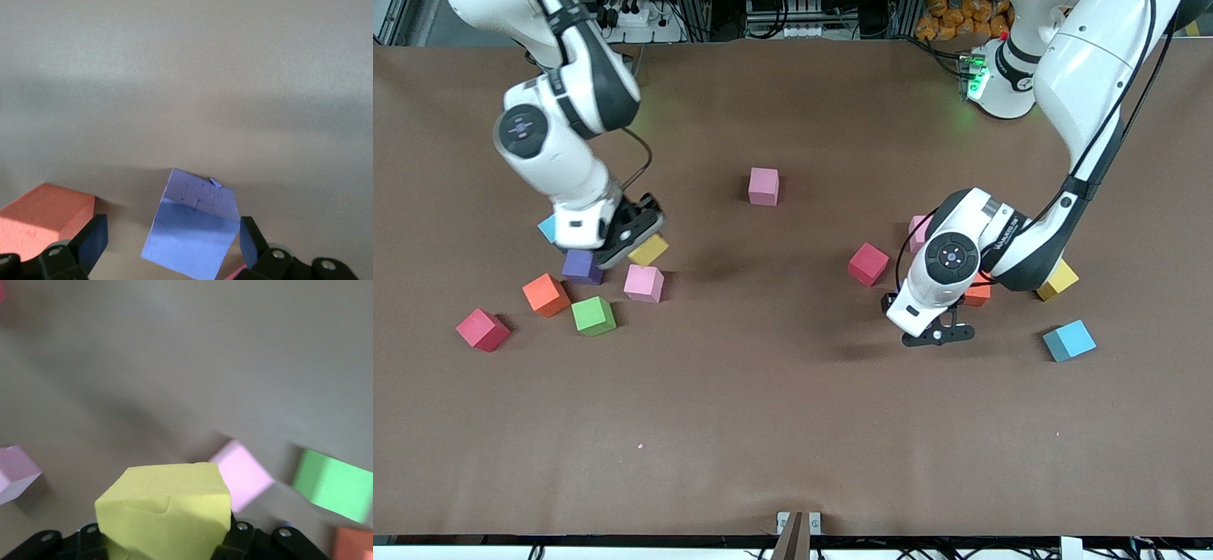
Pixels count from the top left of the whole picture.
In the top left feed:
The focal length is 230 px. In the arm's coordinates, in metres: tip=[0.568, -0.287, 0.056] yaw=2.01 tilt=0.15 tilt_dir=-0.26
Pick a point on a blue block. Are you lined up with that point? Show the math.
Blue block: at (192, 230)
Spot straight below the gripper: (174, 226)
Gap right in the picture ≈ 0.013 m
Gap up in the picture ≈ -0.002 m
Picture right, in the arm's axes = (cos(yaw), sin(yaw)) = (cos(2.01), sin(2.01)) = (-0.425, 0.905)
Picture up, in the arm's axes = (-sin(yaw), cos(yaw)) = (-0.905, -0.425)
Move = gap right · picture right + gap up · picture up = 0.013 · (-0.425, 0.905) + (-0.002) · (-0.905, -0.425) = (-0.004, 0.013) m
Goal = tip + move = (0.568, -0.287) + (-0.004, 0.013) = (0.564, -0.274) m
Distance to move = √((-0.004)² + 0.013²) = 0.014 m
Lined up (within 0.02 m)? 0.014 < 0.02, so yes
